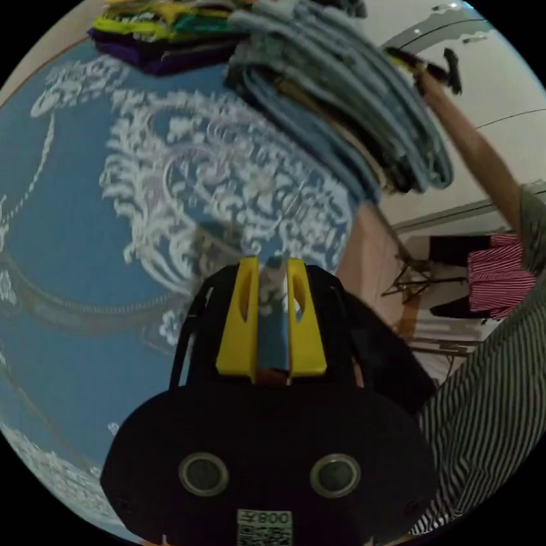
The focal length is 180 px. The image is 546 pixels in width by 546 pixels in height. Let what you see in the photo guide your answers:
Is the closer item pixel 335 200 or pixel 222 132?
pixel 222 132

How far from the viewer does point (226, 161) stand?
1.130ft

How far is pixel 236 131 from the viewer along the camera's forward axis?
14.25 inches

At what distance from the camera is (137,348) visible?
24.1cm

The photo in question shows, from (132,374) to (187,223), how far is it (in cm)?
28.7

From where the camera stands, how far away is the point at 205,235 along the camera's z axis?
314 millimetres

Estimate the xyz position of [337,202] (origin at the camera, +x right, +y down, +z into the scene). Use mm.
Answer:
(191, -206, 493)

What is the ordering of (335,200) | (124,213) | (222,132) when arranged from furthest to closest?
(335,200)
(222,132)
(124,213)

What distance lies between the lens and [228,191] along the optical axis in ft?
1.124

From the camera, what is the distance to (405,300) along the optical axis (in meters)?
2.508

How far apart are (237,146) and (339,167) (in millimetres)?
297

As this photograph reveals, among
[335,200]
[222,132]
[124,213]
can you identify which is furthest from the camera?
[335,200]

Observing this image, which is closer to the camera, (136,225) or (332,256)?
(136,225)

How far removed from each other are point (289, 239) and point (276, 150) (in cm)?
24.7

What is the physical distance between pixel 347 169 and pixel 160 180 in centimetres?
49.0

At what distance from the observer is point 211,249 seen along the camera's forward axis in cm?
31.8

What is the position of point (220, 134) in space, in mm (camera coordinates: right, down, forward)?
(-122, -320, 341)

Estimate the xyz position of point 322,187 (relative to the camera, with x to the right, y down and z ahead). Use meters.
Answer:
(0.142, -0.238, 0.472)

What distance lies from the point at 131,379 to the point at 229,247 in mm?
302

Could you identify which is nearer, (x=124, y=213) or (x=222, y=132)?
(x=124, y=213)

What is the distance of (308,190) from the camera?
17.41 inches

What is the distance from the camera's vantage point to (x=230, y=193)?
343 mm

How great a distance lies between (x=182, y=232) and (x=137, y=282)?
4.51 inches
